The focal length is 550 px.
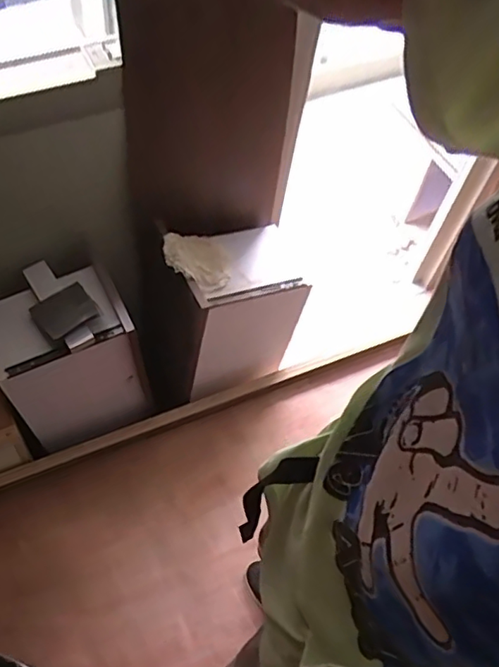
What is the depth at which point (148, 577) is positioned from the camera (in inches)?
49.73

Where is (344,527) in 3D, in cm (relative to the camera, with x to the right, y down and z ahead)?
(6.6, 13.5, 37.2)

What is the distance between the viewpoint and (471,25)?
0.360 m

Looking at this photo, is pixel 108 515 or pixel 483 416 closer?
pixel 483 416

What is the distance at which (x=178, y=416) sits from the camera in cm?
152.2

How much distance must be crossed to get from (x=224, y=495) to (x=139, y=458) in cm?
24.9

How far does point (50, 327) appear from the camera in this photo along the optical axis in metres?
1.222

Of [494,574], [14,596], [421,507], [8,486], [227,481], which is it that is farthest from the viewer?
[227,481]

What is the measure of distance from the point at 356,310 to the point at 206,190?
1.183 m

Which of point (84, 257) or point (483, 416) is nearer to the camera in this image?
point (483, 416)

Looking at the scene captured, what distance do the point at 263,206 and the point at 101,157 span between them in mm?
501

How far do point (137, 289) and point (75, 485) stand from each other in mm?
534

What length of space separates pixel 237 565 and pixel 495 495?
1.182 meters

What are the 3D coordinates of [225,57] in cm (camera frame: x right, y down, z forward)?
(-6.2, -53.3, 132.2)

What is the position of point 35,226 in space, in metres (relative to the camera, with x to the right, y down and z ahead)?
(-0.477, -0.222, 1.280)

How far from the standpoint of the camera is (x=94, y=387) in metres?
1.371

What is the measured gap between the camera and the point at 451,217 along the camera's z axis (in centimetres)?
221.2

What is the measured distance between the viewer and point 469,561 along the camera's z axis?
22.1 centimetres

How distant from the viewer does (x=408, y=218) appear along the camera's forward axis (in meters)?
2.687

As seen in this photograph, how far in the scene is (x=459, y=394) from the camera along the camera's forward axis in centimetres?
27.5

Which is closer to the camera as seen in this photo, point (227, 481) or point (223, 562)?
point (223, 562)

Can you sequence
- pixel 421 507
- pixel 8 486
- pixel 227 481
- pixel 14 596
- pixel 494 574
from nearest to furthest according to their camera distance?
pixel 494 574 < pixel 421 507 < pixel 14 596 < pixel 8 486 < pixel 227 481

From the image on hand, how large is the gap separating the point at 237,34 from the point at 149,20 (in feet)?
0.760
